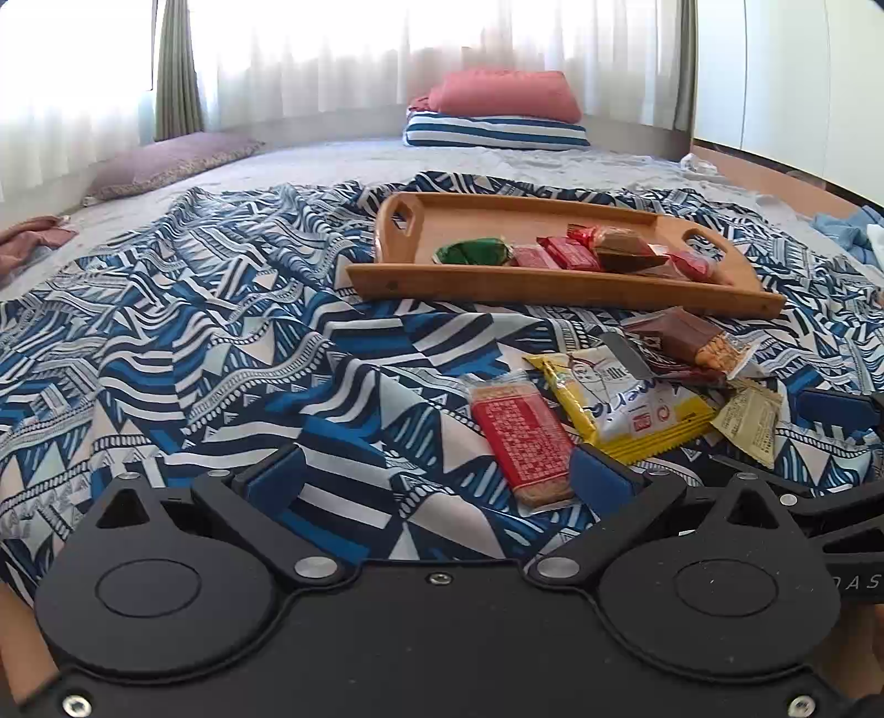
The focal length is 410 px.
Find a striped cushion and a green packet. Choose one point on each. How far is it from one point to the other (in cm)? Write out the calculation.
Striped cushion: pixel (495, 132), depth ≈ 120.3 cm
Green packet: pixel (474, 251), depth ≈ 29.3 cm
Difference across the image ≈ 64.9 cm
Depth difference = 120.3 − 29.3 = 91.0 cm
Total distance = √(difference across the image² + depth difference²) = √(64.9² + 91.0²) = 111.8 cm
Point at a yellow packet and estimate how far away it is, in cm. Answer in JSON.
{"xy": [624, 408], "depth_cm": 16.5}
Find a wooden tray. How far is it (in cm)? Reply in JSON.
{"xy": [553, 285], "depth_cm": 27.7}
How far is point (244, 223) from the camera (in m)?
0.473
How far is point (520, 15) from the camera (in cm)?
127.1
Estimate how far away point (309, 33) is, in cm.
125.8
